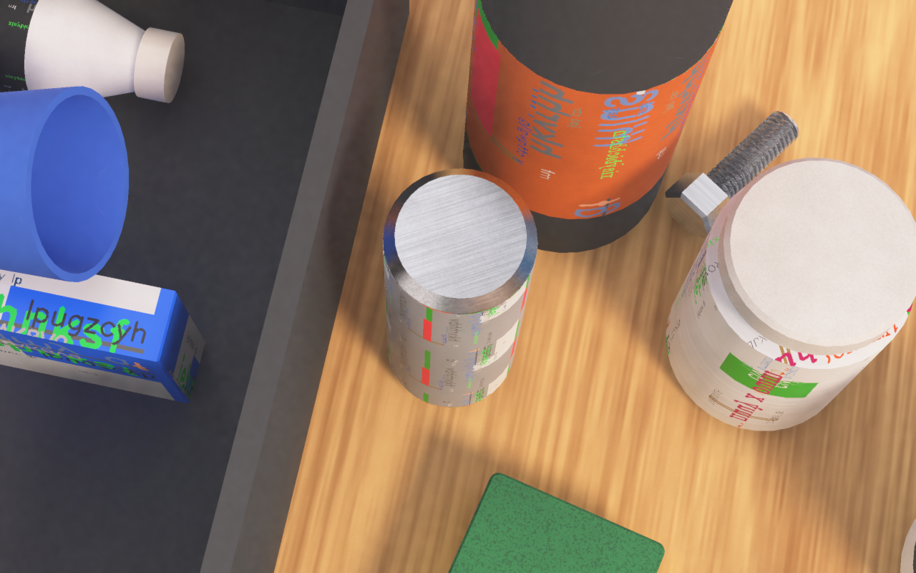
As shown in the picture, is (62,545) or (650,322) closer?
(62,545)

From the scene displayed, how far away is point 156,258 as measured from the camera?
66.6 centimetres

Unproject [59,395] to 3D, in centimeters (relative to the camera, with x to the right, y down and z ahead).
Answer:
(-16.4, 4.5, 64.6)

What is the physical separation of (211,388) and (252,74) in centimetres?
14.4

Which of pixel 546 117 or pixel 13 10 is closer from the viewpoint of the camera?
pixel 546 117

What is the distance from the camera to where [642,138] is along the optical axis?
0.57 m

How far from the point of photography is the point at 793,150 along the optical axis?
2.279ft

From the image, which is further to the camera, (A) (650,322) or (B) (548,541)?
(A) (650,322)

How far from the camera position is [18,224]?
0.52 metres

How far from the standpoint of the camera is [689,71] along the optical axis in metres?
0.54

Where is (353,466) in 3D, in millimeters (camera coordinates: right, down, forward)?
(-43, 74, 643)

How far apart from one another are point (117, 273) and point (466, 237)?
197mm

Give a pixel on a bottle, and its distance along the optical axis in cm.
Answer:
(86,50), 65.1 cm

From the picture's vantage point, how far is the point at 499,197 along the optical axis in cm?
53.9

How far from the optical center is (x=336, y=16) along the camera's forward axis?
70.6 centimetres

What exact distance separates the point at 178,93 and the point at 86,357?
150 mm

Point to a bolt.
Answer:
(729, 175)

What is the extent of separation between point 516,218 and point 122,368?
170 millimetres

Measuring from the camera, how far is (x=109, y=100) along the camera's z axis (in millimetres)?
689
